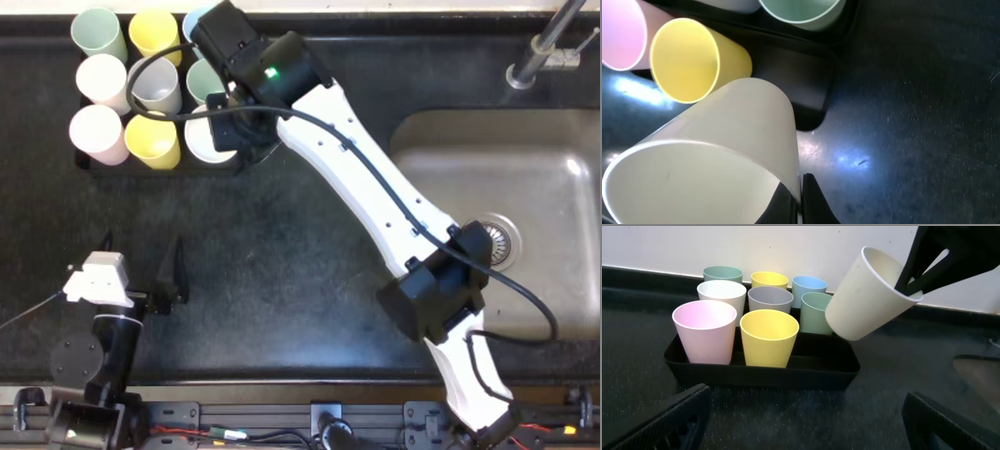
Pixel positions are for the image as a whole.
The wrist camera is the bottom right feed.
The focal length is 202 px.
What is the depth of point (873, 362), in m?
0.371
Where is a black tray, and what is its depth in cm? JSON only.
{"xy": [788, 375], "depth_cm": 27.0}
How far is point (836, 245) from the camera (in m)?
0.431
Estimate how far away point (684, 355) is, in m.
0.286
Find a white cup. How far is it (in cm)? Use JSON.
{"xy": [869, 300], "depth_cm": 19.1}
